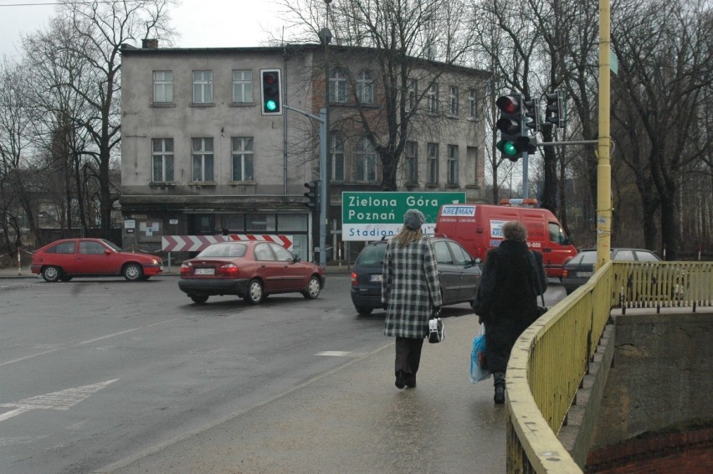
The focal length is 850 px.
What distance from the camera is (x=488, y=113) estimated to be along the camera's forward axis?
39.2m

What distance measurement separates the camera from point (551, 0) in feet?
111

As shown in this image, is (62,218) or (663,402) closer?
(663,402)

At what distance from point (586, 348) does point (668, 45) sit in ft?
91.3

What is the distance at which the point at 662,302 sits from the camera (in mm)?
14953

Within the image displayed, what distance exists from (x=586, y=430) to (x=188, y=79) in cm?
3781

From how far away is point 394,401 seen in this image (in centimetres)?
781

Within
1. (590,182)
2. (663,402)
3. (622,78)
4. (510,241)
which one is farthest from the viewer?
(590,182)

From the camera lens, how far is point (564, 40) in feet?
110

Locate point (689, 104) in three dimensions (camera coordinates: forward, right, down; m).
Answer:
(35.81, 14.01, -5.59)

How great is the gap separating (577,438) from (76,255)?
2450 cm

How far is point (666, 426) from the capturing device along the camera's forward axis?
14664 mm

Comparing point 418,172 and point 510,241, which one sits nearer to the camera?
point 510,241

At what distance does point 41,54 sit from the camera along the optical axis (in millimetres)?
47844

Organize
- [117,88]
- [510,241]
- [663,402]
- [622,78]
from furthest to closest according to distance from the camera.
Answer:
[117,88], [622,78], [663,402], [510,241]

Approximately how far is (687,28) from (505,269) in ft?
96.8

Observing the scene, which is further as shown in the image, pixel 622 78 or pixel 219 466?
pixel 622 78

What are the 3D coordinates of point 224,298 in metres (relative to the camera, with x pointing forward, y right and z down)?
(20.67, -3.21, 1.50)

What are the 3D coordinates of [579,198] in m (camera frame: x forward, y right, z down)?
(72.56, 19.04, -3.25)

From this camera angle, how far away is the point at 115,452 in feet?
21.1

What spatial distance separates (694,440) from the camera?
1541 cm

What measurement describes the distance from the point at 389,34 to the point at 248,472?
3373 centimetres

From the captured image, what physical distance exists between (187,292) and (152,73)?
86.9ft
